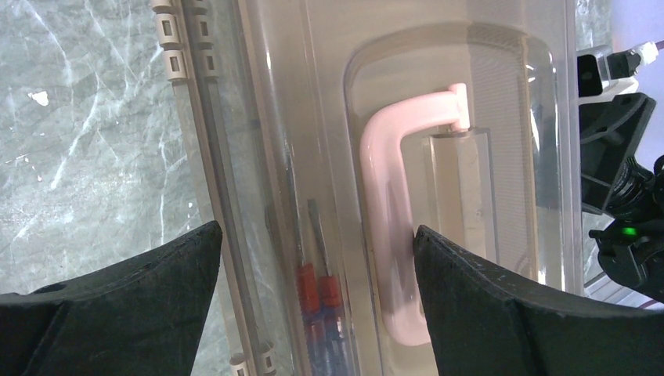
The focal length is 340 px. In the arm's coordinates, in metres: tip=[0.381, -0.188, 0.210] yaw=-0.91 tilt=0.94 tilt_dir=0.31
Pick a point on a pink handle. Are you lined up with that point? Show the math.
Pink handle: at (391, 235)
Spot straight below the gripper: (317, 229)
Offset right in the image ≈ 0.027 m
Offset up in the image ≈ -0.001 m
Image right, in the arm's axes = (cos(yaw), sin(yaw)) = (cos(-0.91), sin(-0.91)) = (0.614, -0.790)
Image up, in the arm's axes = (-sin(yaw), cos(yaw)) = (0.790, 0.614)
Move = offset right · image right + offset up · image up = 0.027 · (0.614, -0.790) + (-0.001) · (0.790, 0.614) = (0.016, -0.022) m
New position = tip + move = (0.381, -0.188) + (0.016, -0.022) = (0.397, -0.210) m
Length of the move = √(0.016² + (-0.022)²) = 0.027 m
Lined up (within 0.02 m)? 0.027 ≥ 0.02, so no
